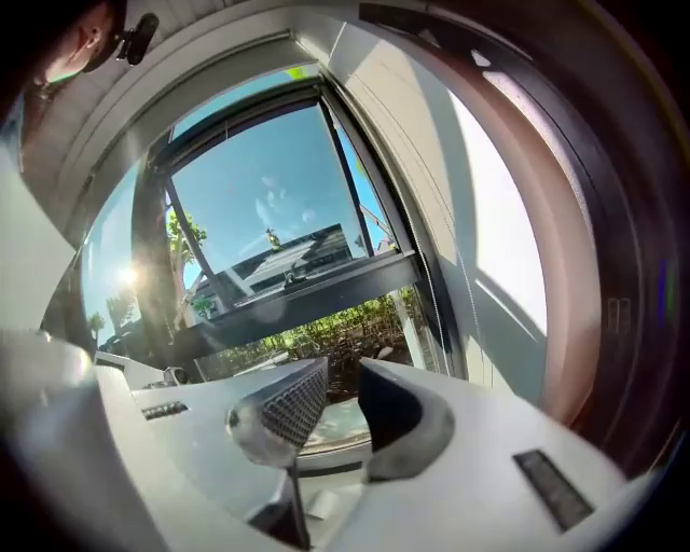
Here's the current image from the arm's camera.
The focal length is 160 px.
- Camera-to-surface at (477, 198) range? Answer in a sentence.
- It's roughly 20.6 cm from the lens.
- Given 20 cm, is the surface at (411, 289) nearer the camera than that? (Y/N)
- N
- which one is more distant the surface at (468, 199) or the surface at (441, 260)
Tell me briefly.
- Probably the surface at (441, 260).
- Determine whether the surface at (415, 134) or the surface at (301, 317) is closer to the camera. Tell me briefly.
- Going with the surface at (415, 134).
- Along the viewing direction, how far away is the surface at (372, 267)? Answer in a sentence.
- The depth is 39.9 cm.
